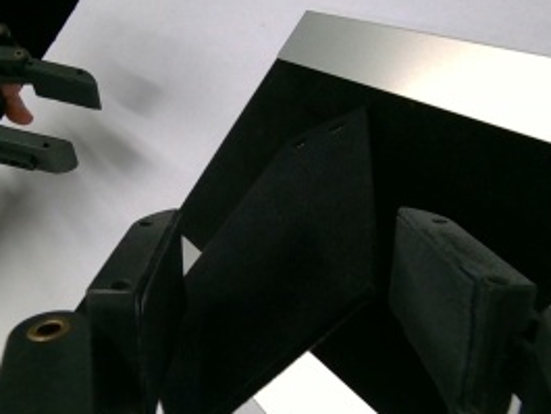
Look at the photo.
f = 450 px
<question>What's the distance to the plate at (x=487, y=75) from the camera position?
A. 7 inches B. 10 inches</question>
<answer>A. 7 inches</answer>
<question>Distance from the point at (x=225, y=161) to the point at (x=525, y=46)?
A. 22 inches B. 11 inches C. 5 inches D. 46 inches</question>
<answer>C. 5 inches</answer>
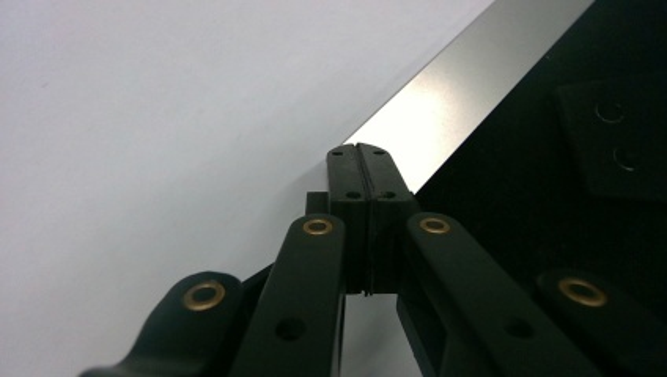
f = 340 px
<question>What's the distance to the square panel at (x=612, y=140) from the camera position?
A. 2 inches B. 8 inches C. 4 inches</question>
<answer>C. 4 inches</answer>
<question>Distance from the point at (x=180, y=264) to the square panel at (x=612, y=140)?
A. 9 inches B. 6 inches</question>
<answer>B. 6 inches</answer>
